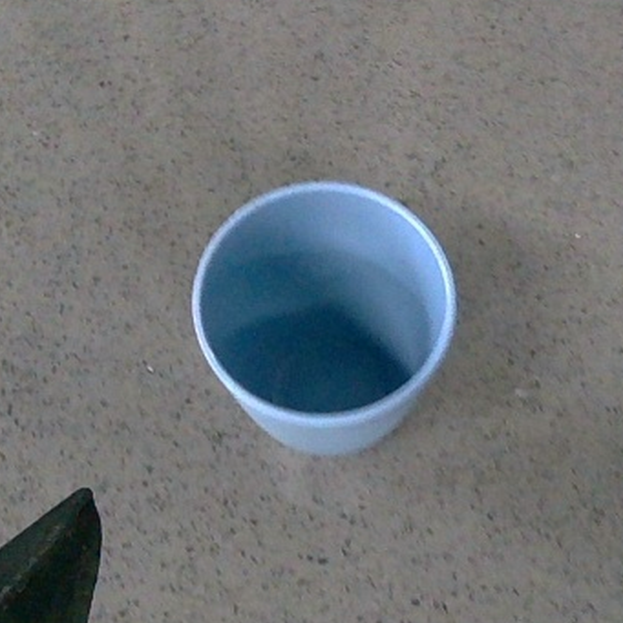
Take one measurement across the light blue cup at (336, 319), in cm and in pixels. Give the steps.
True size ≈ 8.0 cm
Edges: (233, 216), (415, 398)
Apparent size = sqrt((415 - 233)^2 + (398 - 216)^2) = 257 px
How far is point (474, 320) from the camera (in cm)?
32.5
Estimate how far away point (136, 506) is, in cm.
29.5
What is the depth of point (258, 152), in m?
0.358
